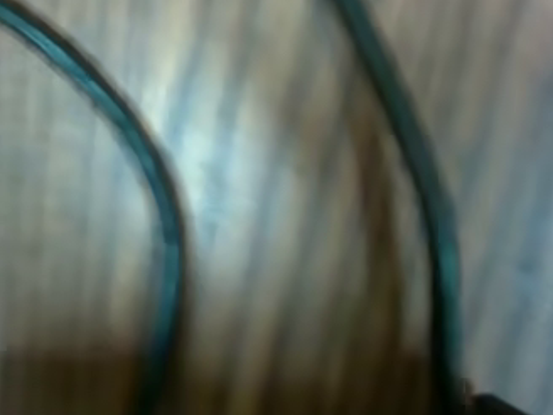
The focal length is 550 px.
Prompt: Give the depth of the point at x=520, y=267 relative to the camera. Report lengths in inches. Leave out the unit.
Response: 3.9

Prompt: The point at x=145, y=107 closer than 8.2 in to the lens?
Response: Yes

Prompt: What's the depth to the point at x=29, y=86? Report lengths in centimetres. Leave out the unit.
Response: 10.1

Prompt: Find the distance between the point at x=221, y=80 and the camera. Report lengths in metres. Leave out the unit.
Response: 0.099

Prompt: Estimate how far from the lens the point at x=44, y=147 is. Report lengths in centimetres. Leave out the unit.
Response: 10.1

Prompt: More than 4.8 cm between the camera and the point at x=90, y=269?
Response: Yes

